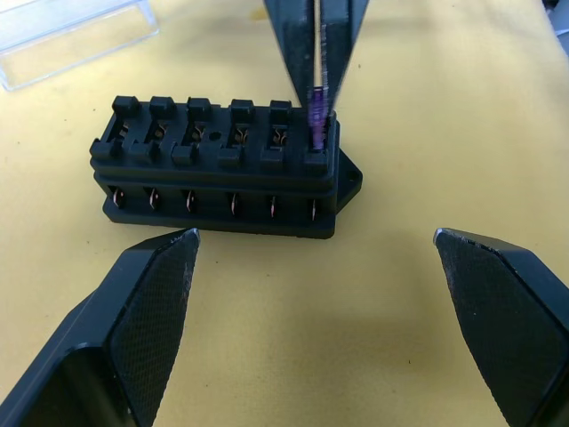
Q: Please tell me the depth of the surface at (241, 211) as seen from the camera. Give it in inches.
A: approx. 5 in
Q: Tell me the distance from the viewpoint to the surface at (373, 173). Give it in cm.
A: approx. 14 cm
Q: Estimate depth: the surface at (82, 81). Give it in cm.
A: approx. 19 cm
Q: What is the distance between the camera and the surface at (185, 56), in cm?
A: approx. 19 cm
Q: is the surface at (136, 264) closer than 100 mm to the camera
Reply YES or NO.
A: YES
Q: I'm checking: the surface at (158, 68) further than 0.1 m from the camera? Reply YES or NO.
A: YES
